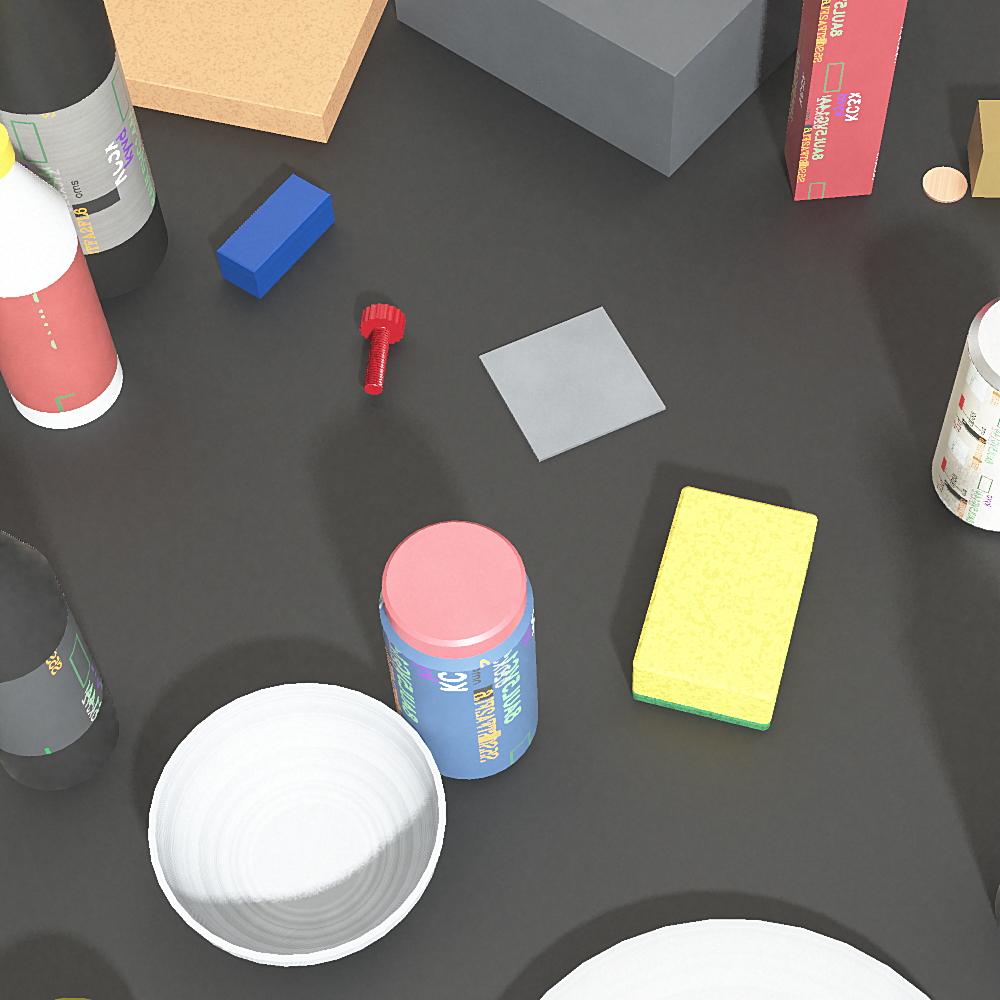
Q: From the camera, how far is the surface at <145, 193>?
A: 1514 millimeters B: 2122 millimeters C: 1081 millimeters
A: C
Q: Give an estimate of the distance between the tile near <571, 383> and the jar near <462, 646>.
A: 123 millimeters B: 269 millimeters
A: B
Q: Can you see whether the jar near <462, 646> or the tile near <571, 383> is farther from the camera?
A: the jar B: the tile
A: B
Q: How far away from the viewer does the surface at <585, 377> sit?
A: 1074 millimeters B: 2120 millimeters C: 4187 millimeters D: 8269 millimeters
A: A
Q: From the viewpoint of this shot, is the sponge near <723, 608> under 400 millimeters away?
A: No B: Yes
A: A
Q: How far does the camera sit from the bolt near <380, 335>?
A: 1075 millimeters B: 2222 millimeters C: 520 millimeters D: 252 millimeters
A: A
